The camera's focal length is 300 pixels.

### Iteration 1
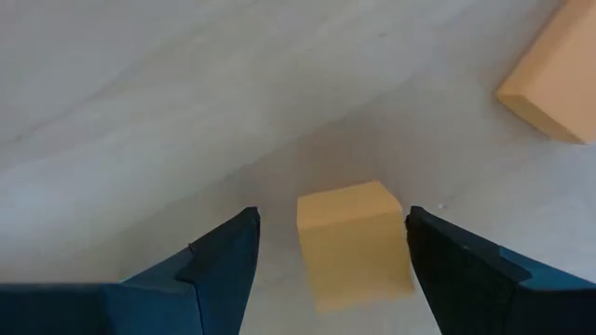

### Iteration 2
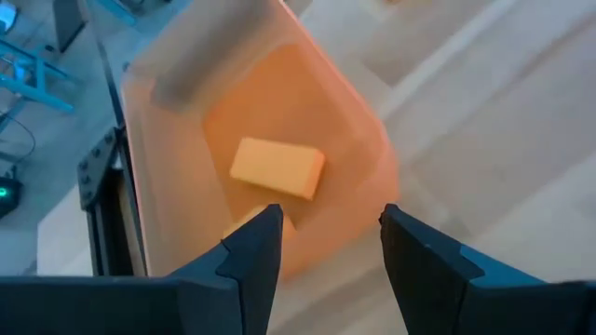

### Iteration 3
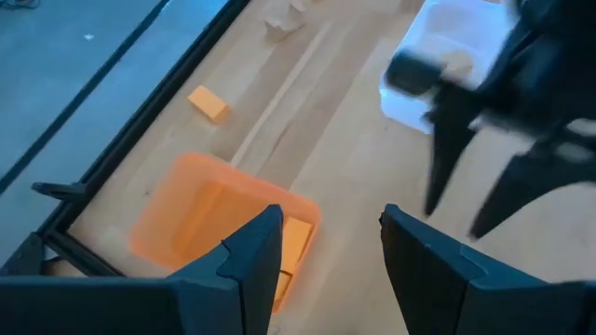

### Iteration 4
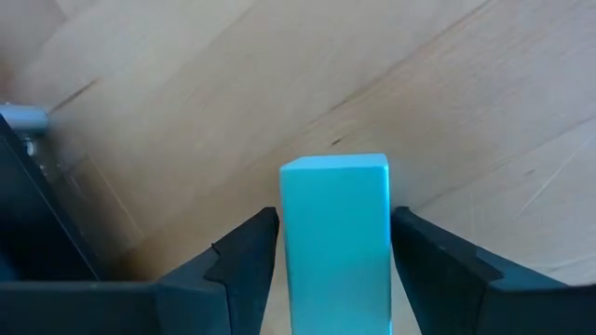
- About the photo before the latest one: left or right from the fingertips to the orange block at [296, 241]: left
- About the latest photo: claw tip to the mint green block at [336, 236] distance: 23mm
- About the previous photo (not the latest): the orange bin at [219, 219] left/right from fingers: left: 115mm
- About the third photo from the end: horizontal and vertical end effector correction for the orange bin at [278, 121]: left: 27mm; up: 12mm
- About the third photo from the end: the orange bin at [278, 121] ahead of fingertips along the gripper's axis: 132mm
